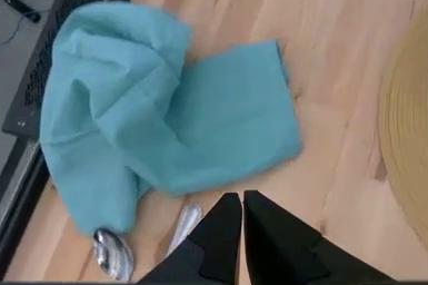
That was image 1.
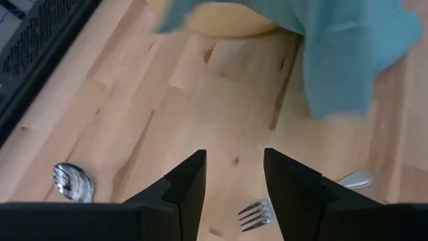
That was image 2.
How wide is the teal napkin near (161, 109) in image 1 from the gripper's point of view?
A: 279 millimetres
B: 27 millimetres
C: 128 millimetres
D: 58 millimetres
A
